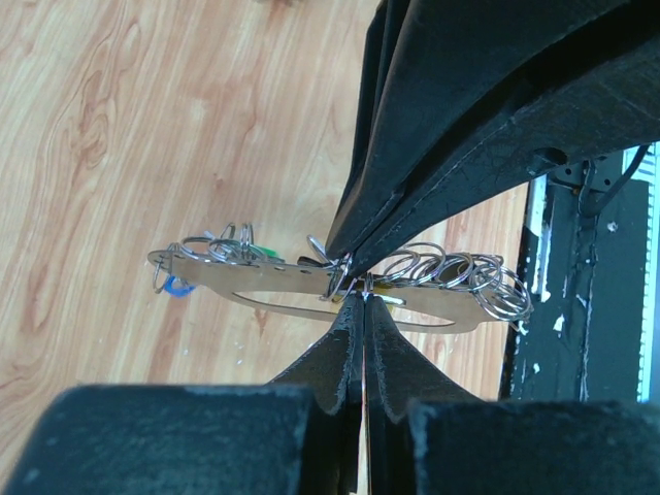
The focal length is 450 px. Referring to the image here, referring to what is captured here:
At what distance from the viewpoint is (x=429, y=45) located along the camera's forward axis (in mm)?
74

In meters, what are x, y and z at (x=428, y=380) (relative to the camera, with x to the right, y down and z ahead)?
(0.018, 0.024, 0.080)

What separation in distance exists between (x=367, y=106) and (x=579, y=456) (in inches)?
5.08

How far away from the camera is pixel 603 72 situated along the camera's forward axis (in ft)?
0.20

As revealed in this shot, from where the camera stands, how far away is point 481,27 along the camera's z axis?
0.213 feet

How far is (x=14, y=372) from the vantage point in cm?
33.3

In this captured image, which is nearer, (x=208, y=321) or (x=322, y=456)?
(x=322, y=456)

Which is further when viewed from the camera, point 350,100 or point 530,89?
point 350,100

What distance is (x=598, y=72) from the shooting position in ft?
0.20

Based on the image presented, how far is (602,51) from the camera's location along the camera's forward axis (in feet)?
0.20

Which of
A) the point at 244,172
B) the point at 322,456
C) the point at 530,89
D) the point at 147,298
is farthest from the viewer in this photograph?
the point at 244,172

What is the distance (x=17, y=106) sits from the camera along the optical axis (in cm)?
36.7

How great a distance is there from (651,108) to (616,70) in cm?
1.0

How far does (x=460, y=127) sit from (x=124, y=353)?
12.69 inches

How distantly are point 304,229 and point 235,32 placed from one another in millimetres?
183

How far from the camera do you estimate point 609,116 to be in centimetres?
6.9

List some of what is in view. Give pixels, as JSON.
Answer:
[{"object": "keyring", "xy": [246, 248]}]

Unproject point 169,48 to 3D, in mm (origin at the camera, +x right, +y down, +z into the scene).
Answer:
(-133, -166, 385)
